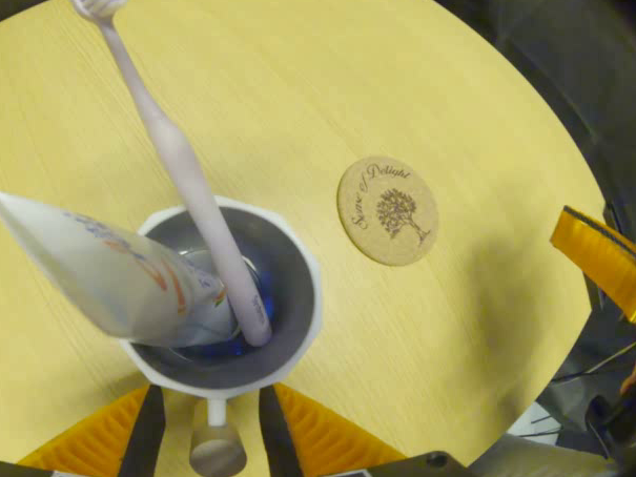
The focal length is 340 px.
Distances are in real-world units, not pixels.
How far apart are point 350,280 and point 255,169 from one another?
12.7cm

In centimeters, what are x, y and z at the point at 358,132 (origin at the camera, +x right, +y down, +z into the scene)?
(4.5, -11.4, 31.3)

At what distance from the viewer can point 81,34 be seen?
0.838ft

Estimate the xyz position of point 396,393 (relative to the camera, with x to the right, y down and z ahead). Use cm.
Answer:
(7.8, 14.7, 26.0)

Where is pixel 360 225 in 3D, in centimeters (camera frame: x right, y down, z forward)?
(3.6, -1.2, 28.1)

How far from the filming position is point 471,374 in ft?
0.96

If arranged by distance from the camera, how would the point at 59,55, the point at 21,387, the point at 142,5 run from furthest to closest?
1. the point at 142,5
2. the point at 59,55
3. the point at 21,387

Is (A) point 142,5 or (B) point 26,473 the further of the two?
(A) point 142,5

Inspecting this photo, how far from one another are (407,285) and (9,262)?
33.5 cm

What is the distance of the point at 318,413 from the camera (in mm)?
117

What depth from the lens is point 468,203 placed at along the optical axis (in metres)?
0.34

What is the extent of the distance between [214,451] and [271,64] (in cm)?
36.6

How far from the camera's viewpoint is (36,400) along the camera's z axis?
0.16 metres

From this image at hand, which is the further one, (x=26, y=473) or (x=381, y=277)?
(x=381, y=277)

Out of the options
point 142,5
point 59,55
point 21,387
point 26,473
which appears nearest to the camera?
point 26,473

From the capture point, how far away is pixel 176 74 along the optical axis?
0.27m

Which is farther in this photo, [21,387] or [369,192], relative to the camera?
[369,192]

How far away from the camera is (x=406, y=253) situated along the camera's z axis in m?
0.29

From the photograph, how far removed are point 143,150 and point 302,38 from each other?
9.80 inches

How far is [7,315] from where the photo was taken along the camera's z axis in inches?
6.65

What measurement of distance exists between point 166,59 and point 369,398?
409mm

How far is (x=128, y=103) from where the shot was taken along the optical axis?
9.82 inches

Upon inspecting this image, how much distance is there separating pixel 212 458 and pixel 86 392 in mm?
147
